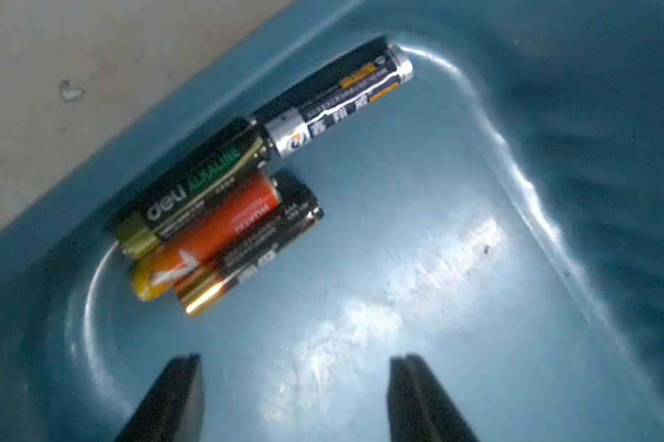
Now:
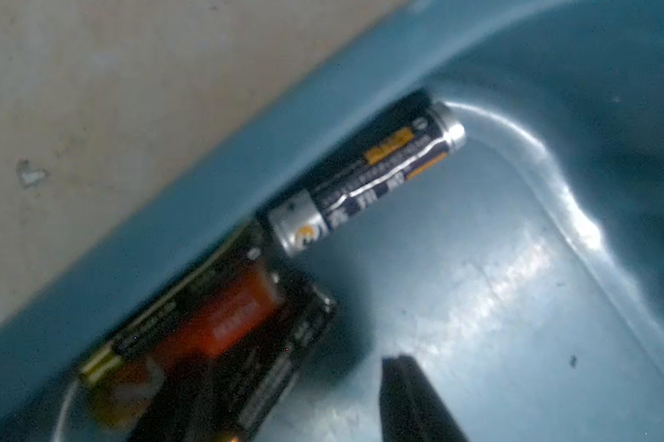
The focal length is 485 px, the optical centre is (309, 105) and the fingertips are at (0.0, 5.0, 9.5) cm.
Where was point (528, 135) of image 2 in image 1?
[459, 76]
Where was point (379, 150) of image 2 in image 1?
[350, 78]
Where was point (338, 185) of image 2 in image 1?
[319, 103]
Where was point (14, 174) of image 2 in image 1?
[56, 91]
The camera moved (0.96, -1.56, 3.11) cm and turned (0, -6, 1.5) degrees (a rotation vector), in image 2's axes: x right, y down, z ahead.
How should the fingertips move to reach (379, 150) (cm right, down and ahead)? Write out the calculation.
In image 1: (350, 78)
Lens distortion: small
With the camera's turn undone = (350, 78) rotated by (0, 6, -1.5) degrees = (401, 76)
Shift in y = 76 − 150 = -74 px
Pixels from centre = 76 − 105 = -29 px
Depth = (focal length × move down − pixels from centre × move ahead) ÷ shift = (485 × (-1.56) − (-29) × 3.11) ÷ (-74) = (-756.6 − (-90.19)) ÷ (-74) = -666.41 ÷ (-74) = 9.0 cm
Right of the camera = (x − centre x) × depth ÷ focal length = (379 − 309) × 9.0 ÷ 485 = 1.3 cm
Down from the camera = (y − centre y) × depth ÷ focal length = (150 − 105) × 9.0 ÷ 485 = 0.8 cm
Offset = (right, down, depth) − fingertips = (1.3, 0.8, 9.0) − (0.0, 5.0, 9.5) = (1.3, -4.2, -0.5) cm
Between the fingers? no
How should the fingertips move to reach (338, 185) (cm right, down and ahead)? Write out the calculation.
In image 1: (319, 103)
Lens distortion: small
With the camera's turn undone = (319, 103) rotated by (0, 6, -1.5) degrees = (370, 102)
Shift in y = 102 − 185 = -83 px
Pixels from centre = 102 − 105 = -3 px
Depth = (focal length × move down − pixels from centre × move ahead) ÷ shift = (485 × (-1.56) − (-3) × 3.11) ÷ (-83) = (-756.6 − (-9.33)) ÷ (-83) = -747.27 ÷ (-83) = 9.0 cm
Right of the camera = (x − centre x) × depth ÷ focal length = (338 − 309) × 9.0 ÷ 485 = 0.5 cm
Down from the camera = (y − centre y) × depth ÷ focal length = (185 − 105) × 9.0 ÷ 485 = 1.5 cm
Offset = (right, down, depth) − fingertips = (0.5, 1.5, 9.0) − (0.0, 5.0, 9.5) = (0.5, -3.5, -0.5) cm
Between the fingers? no
